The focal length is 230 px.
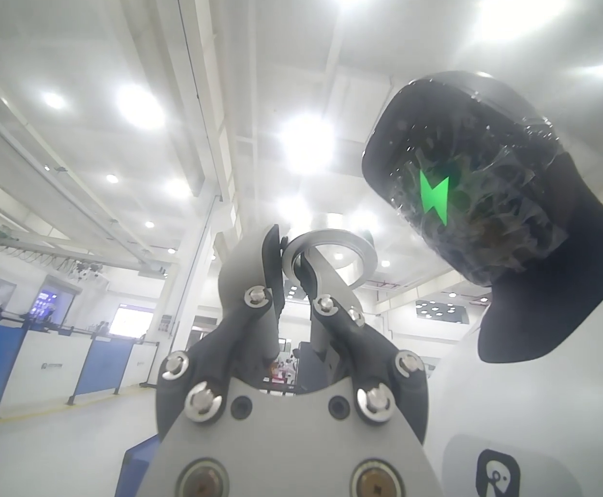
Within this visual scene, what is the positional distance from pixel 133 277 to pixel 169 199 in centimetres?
262.2

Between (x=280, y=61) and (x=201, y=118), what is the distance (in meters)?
1.87

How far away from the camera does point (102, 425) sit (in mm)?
2804

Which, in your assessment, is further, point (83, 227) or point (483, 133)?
point (83, 227)

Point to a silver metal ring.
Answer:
[333, 244]

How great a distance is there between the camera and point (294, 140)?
538.1 cm

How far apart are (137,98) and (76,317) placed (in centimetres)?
548.9

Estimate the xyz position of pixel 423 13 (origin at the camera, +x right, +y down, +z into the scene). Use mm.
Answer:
(1677, -3227, 2918)

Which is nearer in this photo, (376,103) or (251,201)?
(376,103)

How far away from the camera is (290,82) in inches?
169.25

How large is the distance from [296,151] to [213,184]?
8.671 feet

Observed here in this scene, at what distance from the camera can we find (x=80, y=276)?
18.813 feet

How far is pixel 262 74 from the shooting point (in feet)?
13.87

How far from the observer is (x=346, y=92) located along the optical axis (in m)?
4.23

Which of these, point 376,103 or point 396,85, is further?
point 376,103

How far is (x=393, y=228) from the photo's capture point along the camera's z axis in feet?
23.39

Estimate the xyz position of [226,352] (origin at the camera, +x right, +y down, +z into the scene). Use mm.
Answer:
(-24, 33, 73)

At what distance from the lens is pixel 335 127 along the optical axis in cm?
489.8
